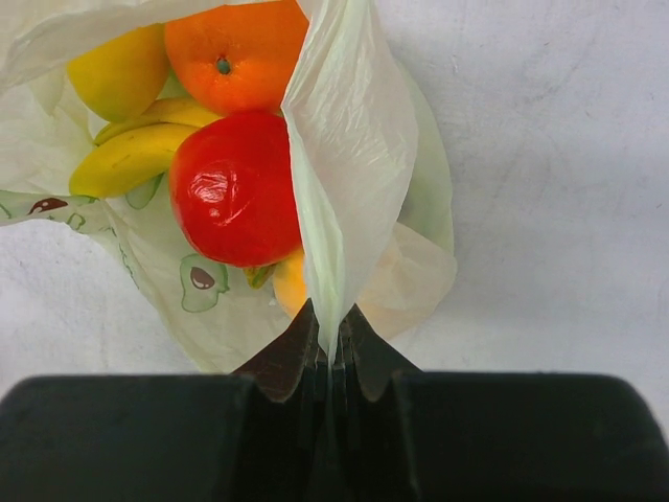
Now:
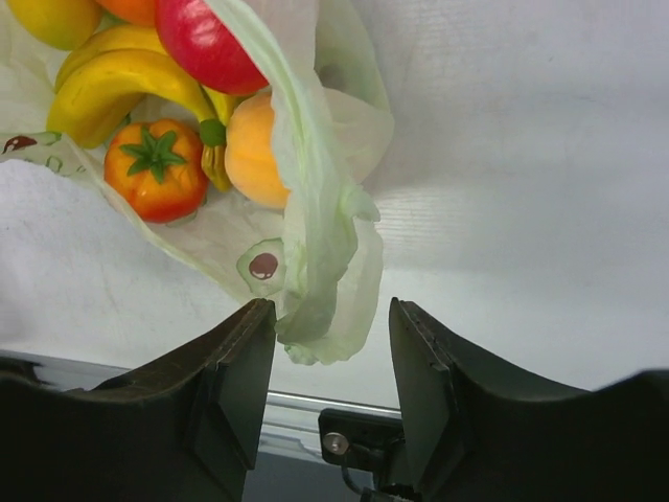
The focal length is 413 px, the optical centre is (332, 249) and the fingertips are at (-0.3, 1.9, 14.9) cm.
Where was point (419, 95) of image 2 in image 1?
[509, 215]
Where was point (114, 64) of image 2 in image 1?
[174, 141]
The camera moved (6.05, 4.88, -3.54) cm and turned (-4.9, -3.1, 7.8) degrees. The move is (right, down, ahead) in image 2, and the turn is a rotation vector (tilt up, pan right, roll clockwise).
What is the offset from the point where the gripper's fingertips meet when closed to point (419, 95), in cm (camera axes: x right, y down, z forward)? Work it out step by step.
Same point in image 1: (509, 215)
Lens distortion: small
Corrected for the turn = (509, 215) rotated by (4.9, 3.1, -7.8) degrees = (530, 152)
Shift in x = 530 - 419 = 111 px
Pixels from centre = 530 - 332 = 198 px
Depth = (focal length × move right - pixels from centre × move ahead) / shift = (413 × 6.05 - 198 × (-3.54)) / 111 = (2498.65 - (-700.92)) / 111 = 3199.57 / 111 = 28.8 cm
Right of the camera = (x - centre x) × depth / focal length = (419 - 332) × 28.8 / 413 = 6.1 cm
Down from the camera = (y - centre y) × depth / focal length = (95 - 249) × 28.8 / 413 = -10.7 cm
Offset = (right, down, depth) - fingertips = (6.1, -10.7, 28.8) - (-0.3, 1.9, 14.9) = (6.4, -12.6, 13.9) cm
Is that point where the fingertips would close? no
